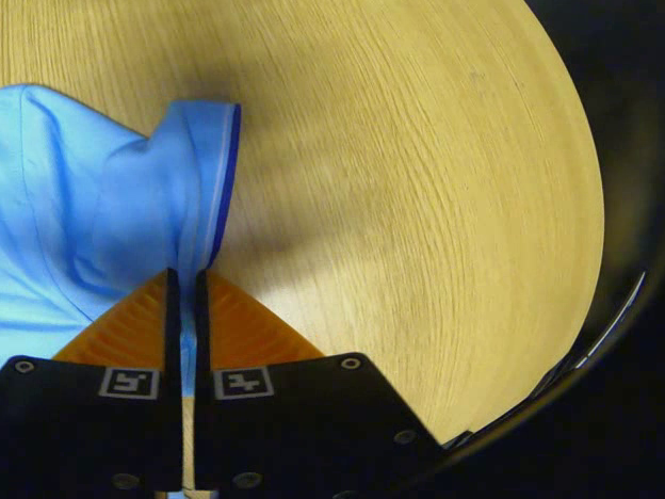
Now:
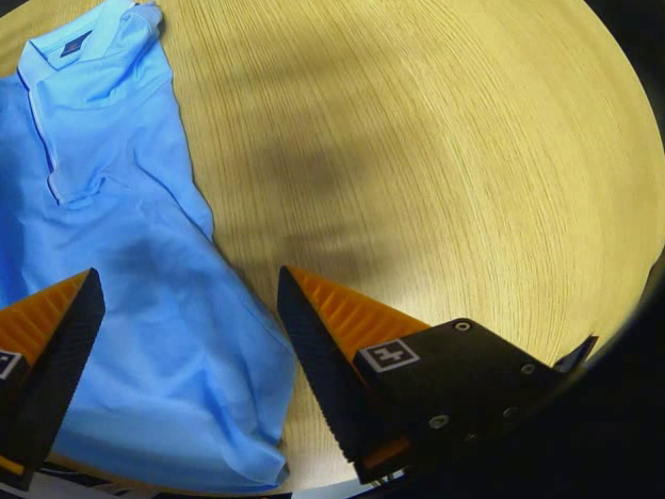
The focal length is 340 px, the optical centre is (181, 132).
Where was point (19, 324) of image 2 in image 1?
on the gripper
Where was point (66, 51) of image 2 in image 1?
out of view
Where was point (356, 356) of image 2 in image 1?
on the gripper
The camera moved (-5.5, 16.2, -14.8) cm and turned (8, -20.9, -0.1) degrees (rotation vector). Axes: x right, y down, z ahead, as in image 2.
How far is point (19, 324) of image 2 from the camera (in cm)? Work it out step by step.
Same point in image 1: it moves with the camera, so can't triangulate
Depth by eye ≈ 9.0 cm
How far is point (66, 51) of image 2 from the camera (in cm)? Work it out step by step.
Same point in image 1: out of view, so can't triangulate
Depth by eye ≈ 38.1 cm
